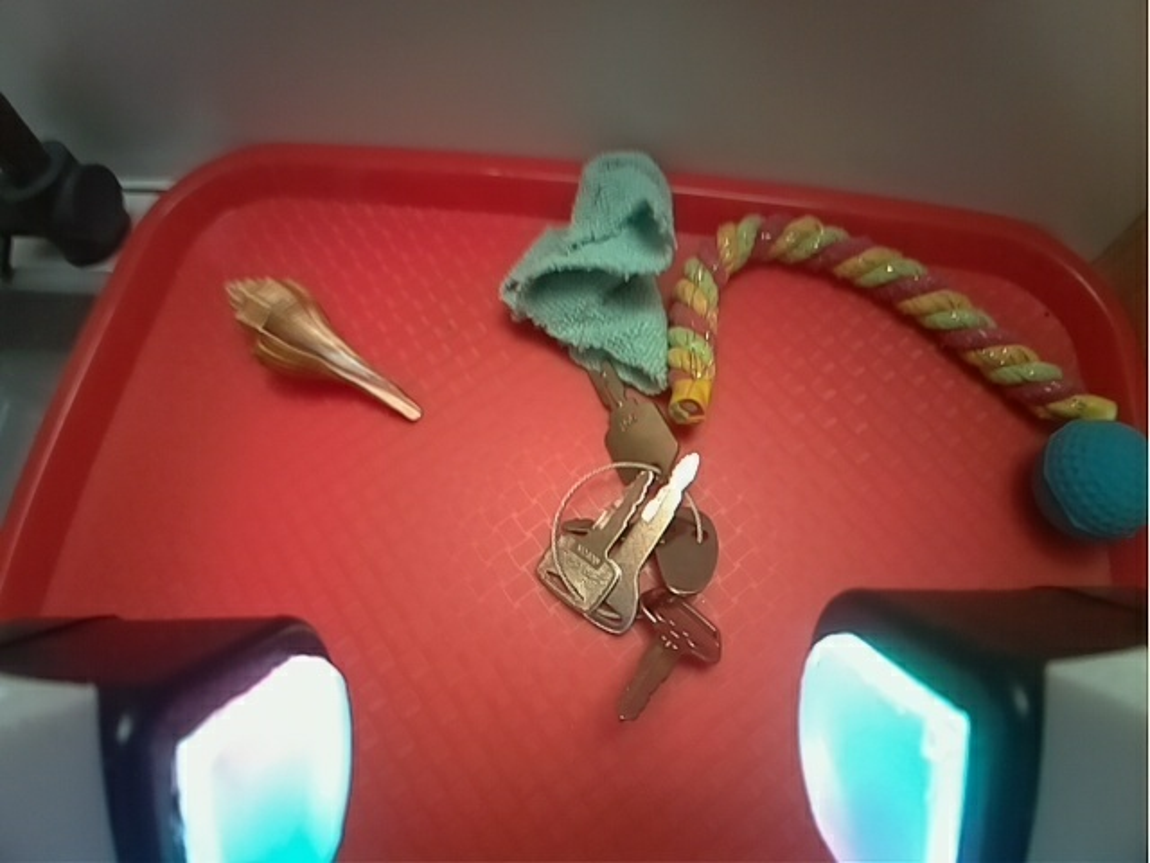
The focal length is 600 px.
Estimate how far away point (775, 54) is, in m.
0.192
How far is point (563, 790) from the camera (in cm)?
17.3
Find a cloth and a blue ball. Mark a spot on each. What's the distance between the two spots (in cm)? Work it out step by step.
Cloth: pixel (602, 270), depth ≈ 20.7 cm
Blue ball: pixel (1091, 475), depth ≈ 17.2 cm
Offset in the image plane ≈ 16.8 cm
Depth offset = 20.7 − 17.2 = 3.5 cm
Total distance = √(offset in the image plane² + depth offset²) = √(16.8² + 3.5²) = 17.2 cm
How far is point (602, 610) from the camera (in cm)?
18.7
